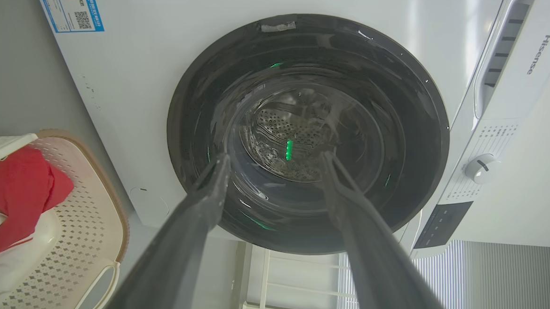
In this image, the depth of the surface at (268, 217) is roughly 21 in.
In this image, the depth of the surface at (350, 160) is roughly 19 in.
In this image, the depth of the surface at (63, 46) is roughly 17 in.
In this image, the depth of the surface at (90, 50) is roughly 17 in.
